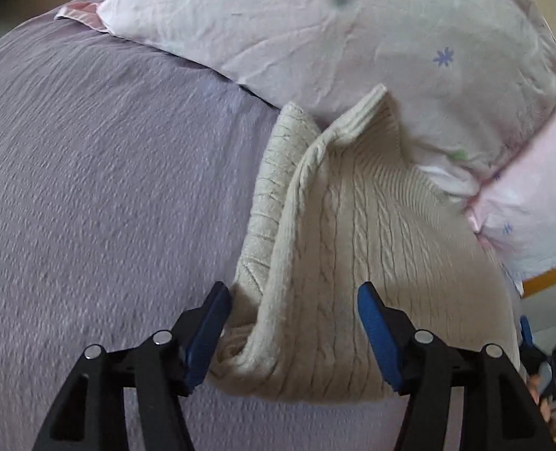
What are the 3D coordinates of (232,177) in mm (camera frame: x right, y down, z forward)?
(-29, -31, 160)

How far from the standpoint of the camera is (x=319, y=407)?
0.121 metres

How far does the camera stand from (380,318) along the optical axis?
8.6 cm

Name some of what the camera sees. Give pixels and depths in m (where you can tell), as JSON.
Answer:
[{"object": "lilac bedspread", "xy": [88, 186], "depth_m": 0.110}, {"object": "cream cable-knit sweater", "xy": [347, 253]}]

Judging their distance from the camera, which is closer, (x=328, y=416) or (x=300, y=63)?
(x=328, y=416)

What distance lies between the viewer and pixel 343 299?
0.130 m

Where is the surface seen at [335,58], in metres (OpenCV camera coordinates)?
(0.039, -0.121, 0.152)

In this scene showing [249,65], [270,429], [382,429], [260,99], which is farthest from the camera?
[260,99]

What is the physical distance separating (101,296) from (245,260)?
0.074 m

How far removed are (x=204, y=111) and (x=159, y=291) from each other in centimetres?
12.6

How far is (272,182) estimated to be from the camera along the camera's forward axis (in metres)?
0.144

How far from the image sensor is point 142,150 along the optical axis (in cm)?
13.4

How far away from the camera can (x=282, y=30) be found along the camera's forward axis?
13.9cm

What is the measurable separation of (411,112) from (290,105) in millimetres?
105

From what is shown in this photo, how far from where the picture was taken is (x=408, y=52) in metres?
0.139

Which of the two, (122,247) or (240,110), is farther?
(240,110)

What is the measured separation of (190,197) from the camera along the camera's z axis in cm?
14.0

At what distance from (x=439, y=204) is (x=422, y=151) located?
77 mm
